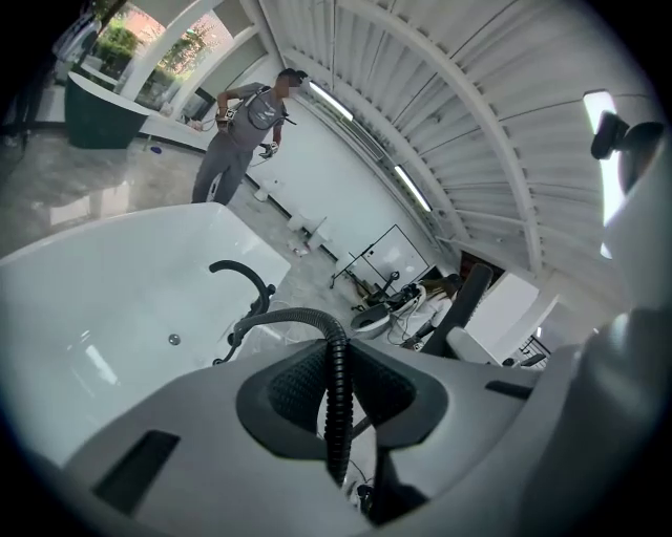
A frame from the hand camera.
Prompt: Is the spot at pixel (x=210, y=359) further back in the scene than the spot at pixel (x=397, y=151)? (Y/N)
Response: N

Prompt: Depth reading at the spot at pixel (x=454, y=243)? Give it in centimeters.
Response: Its depth is about 334cm.

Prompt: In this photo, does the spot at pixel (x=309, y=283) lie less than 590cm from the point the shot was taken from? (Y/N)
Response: Y

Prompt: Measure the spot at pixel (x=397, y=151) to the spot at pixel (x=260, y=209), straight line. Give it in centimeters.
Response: 315cm

